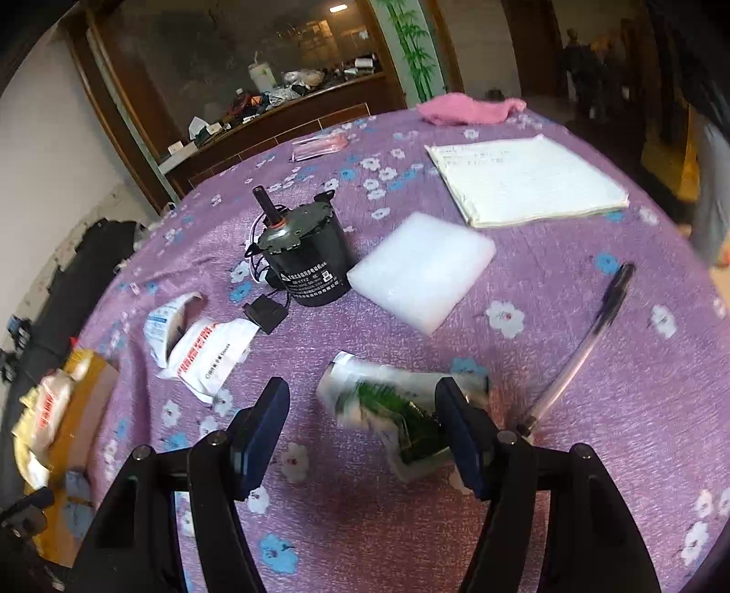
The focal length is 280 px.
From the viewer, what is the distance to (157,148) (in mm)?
997

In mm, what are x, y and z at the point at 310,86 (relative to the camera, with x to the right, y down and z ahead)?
(-208, -883, 849)

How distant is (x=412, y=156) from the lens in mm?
318

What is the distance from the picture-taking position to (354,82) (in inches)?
31.93

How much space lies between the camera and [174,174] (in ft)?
3.66

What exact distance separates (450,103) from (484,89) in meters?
3.88

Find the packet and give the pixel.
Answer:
[393,411]

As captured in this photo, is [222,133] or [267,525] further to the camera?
[222,133]

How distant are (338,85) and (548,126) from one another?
34.04 inches

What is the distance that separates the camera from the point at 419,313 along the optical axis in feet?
0.50

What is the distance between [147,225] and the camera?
1067mm

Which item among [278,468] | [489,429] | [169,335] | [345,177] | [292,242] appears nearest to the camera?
[489,429]

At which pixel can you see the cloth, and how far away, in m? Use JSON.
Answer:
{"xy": [466, 108], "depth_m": 0.354}

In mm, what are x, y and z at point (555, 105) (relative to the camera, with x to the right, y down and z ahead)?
(2392, -2523, 2152)

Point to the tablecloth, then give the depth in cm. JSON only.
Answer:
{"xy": [593, 402], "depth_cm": 9.5}

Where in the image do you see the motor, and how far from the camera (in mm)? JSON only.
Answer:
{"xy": [305, 256], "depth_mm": 165}

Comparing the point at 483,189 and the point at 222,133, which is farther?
the point at 222,133

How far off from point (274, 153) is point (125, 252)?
1101 mm

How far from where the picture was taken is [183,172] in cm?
110.8

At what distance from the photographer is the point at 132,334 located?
26.5 cm

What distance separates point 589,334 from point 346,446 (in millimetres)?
142
